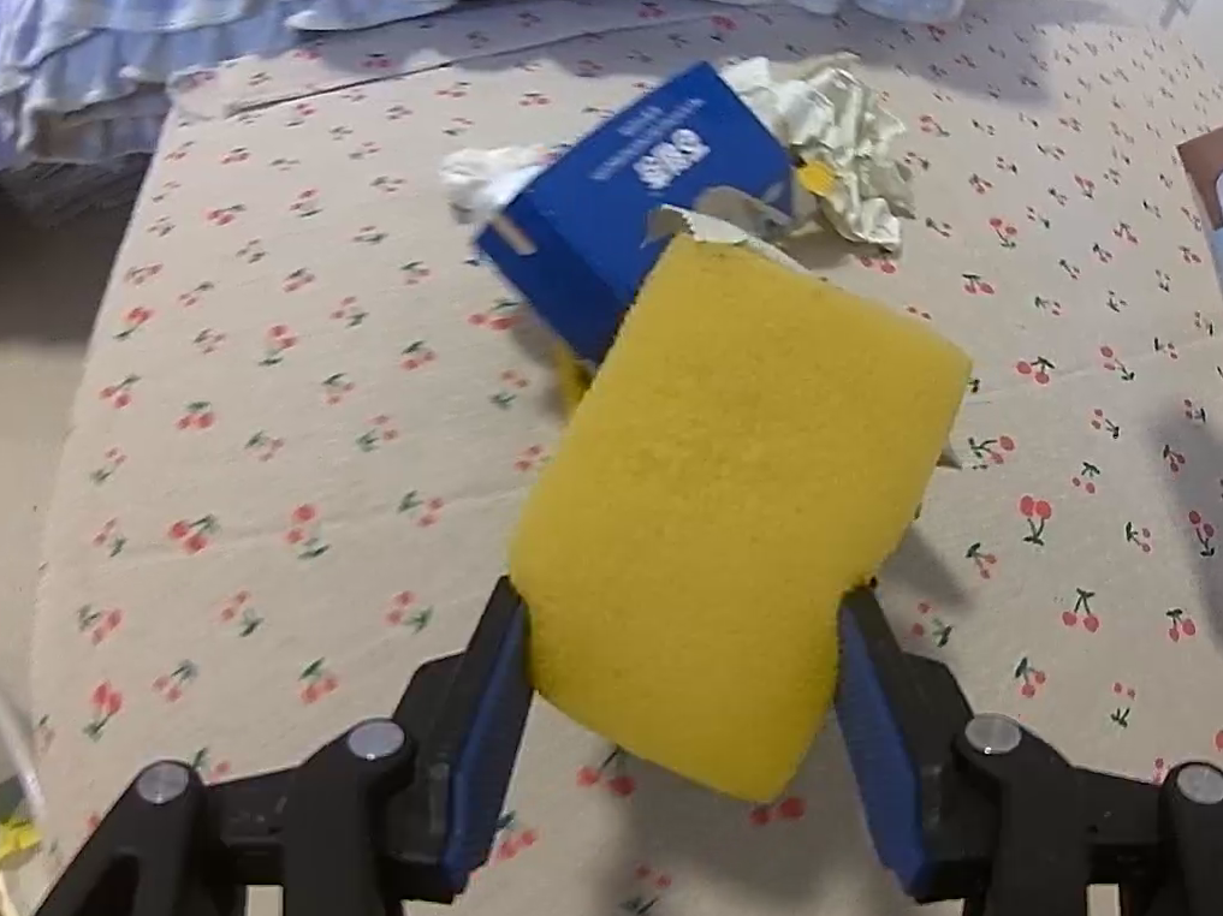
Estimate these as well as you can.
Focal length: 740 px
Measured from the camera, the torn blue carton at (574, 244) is 7 inches away.
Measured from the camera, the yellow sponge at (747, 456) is 5 inches away.
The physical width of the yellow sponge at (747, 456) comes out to 2 inches.
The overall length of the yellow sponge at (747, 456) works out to 3 inches.
